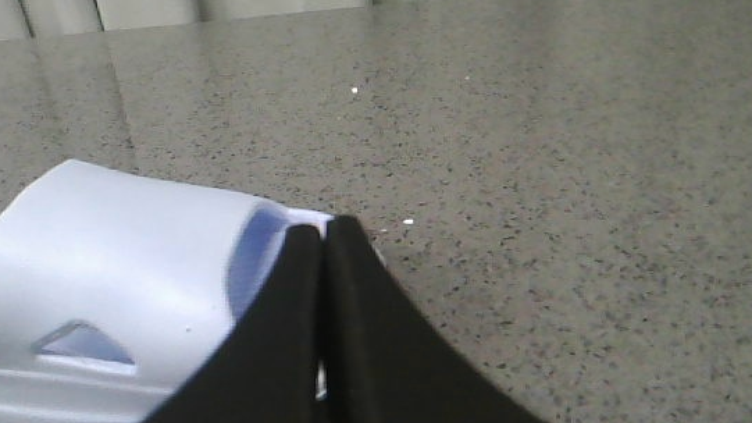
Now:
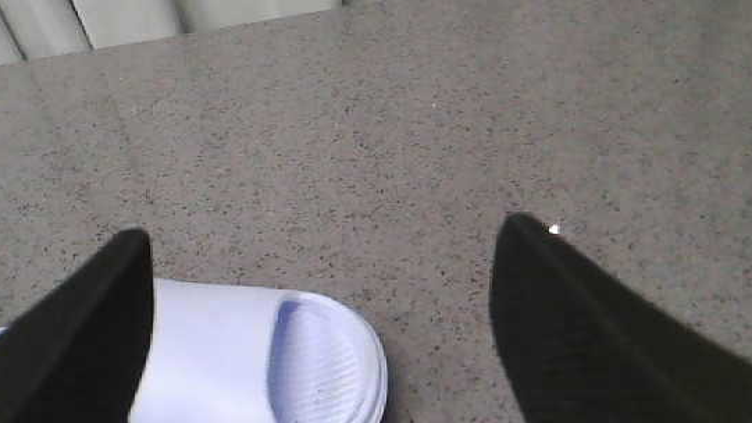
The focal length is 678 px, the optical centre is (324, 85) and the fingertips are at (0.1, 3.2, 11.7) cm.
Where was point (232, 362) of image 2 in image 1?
[190, 251]
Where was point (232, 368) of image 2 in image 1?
[188, 256]
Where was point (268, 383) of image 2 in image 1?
[230, 277]
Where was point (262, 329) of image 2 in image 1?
[230, 222]
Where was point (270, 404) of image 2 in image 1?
[226, 296]
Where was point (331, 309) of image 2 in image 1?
[321, 221]
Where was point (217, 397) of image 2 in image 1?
[158, 281]
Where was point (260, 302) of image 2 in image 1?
[233, 201]
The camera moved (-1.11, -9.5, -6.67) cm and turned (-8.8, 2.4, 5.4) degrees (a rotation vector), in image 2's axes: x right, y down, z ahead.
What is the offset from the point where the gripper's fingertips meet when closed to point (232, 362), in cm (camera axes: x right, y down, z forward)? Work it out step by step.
Same point in image 1: (190, 251)
Lens distortion: small
Without the rotation = (190, 251) rotated by (8.8, -2.4, -5.4) degrees = (175, 158)
Parallax in y = 158 - 362 = -204 px
Pixels from centre = 158 - 85 = 73 px
Depth = (focal length * move down - pixels from centre * move ahead) / parallax = (678 * (-9.5) - 73 * (-6.67)) / (-204) = (-6441 - (-486.91)) / (-204) = -5954.09 / (-204) = 29.2 cm
Right of the camera = (x - centre x) * depth / focal length = (232 - 324) * 29.2 / 678 = -4.0 cm
Down from the camera = (y - centre y) * depth / focal length = (362 - 85) * 29.2 / 678 = 11.9 cm
Offset = (right, down, depth) - fingertips = (-4.0, 11.9, 29.2) - (0.1, 3.2, 11.7) = (-4.1, 8.7, 17.5) cm
Between the fingers? no
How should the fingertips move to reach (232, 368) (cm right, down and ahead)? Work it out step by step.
Same point in image 1: (188, 256)
Lens distortion: small
Without the rotation = (188, 256) rotated by (8.8, -2.4, -5.4) degrees = (174, 163)
Parallax in y = 163 - 368 = -205 px
Pixels from centre = 163 - 85 = 78 px
Depth = (focal length * move down - pixels from centre * move ahead) / parallax = (678 * (-9.5) - 78 * (-6.67)) / (-205) = (-6441 - (-520.26)) / (-205) = -5920.74 / (-205) = 28.9 cm
Right of the camera: about -3.9 cm
Down from the camera: about 11.9 cm
Offset = (right, down, depth) - fingertips = (-3.9, 11.9, 28.9) - (0.1, 3.2, 11.7) = (-4.0, 8.7, 17.2) cm
Between the fingers? no
